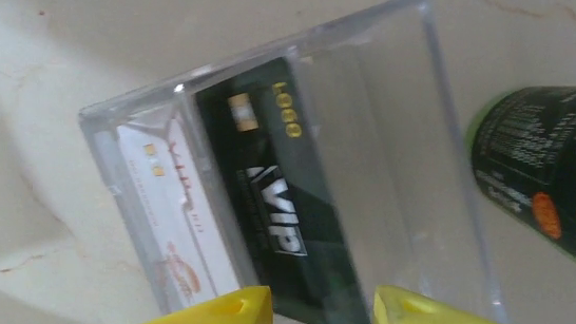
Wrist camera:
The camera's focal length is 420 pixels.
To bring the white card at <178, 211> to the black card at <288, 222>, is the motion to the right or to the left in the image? Right
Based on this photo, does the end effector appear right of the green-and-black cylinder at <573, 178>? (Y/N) N
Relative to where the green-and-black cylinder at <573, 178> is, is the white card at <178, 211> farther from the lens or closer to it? Farther
